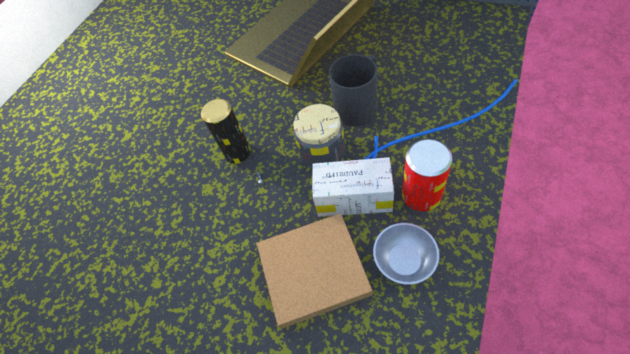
the jar at column 319, row 135 z-depth	655 millimeters.
distance between the laptop at column 293, row 35 and the jar at column 319, row 135	385 millimeters.
lens-to-box at column 353, row 187 distance	620 millimeters.
straight-line distance the box at column 353, row 187 to the spot at pixel column 272, row 15	578 millimeters.
camera range to the spot at pixel column 470, row 340	548 millimeters.
depth to the laptop at column 293, row 35	926 millimeters.
